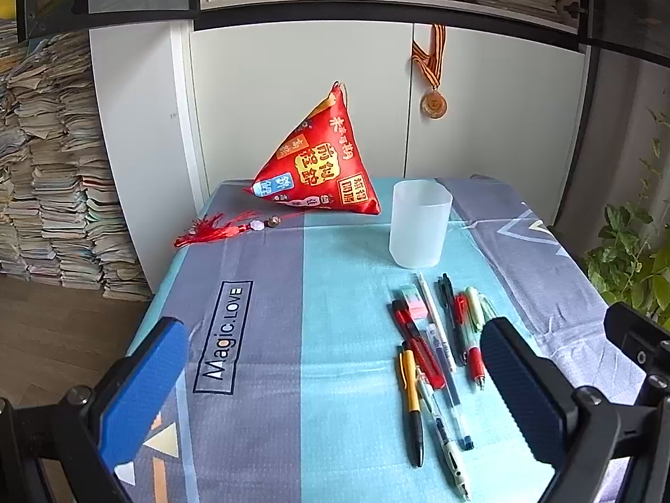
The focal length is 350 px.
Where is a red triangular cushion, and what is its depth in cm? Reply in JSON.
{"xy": [316, 167], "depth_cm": 50.6}
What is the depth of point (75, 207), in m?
0.93
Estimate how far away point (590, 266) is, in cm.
57.4
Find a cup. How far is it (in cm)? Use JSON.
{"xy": [424, 240], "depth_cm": 42.7}
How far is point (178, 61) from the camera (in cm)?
68.4
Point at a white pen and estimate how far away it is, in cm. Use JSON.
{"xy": [424, 286], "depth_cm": 40.7}
